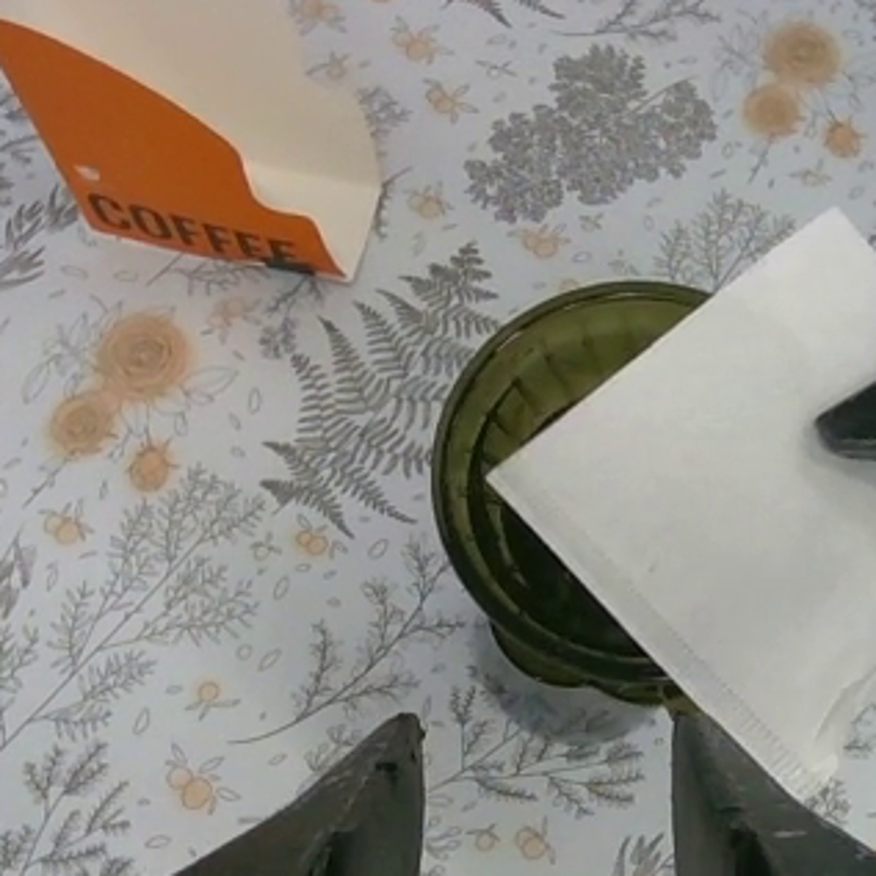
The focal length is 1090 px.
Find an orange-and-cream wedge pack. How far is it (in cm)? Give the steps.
Position in the image: (194, 142)
Edge pixels: (0, 64), (365, 124)
Apparent span = √((365 - 0)² + (124 - 64)²) = 370 px
Physical span ≈ 15.0 cm
Depth = focal length · physical span / apparent span = 1090 · 15.0 / 370 = 44.2 cm
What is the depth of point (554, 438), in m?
0.274
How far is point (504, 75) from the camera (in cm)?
54.7
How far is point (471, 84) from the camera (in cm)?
54.5
